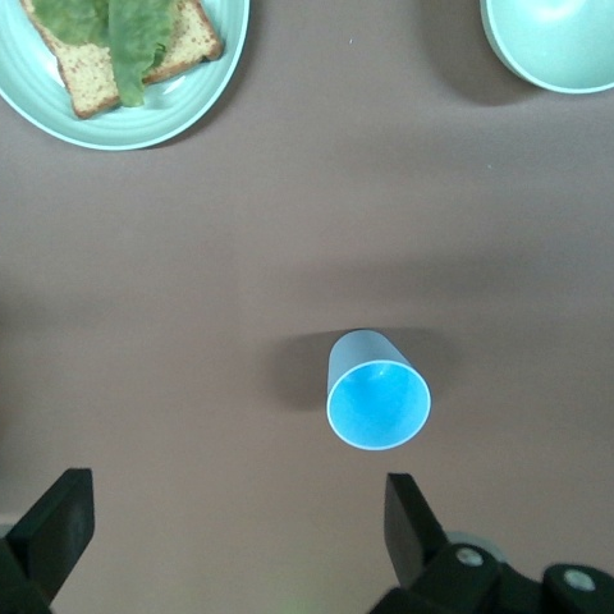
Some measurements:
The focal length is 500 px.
lateral correction for the sky-blue cup at 379,402 = right
jaw tips to the sky-blue cup at 379,402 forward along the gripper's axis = 256 millimeters
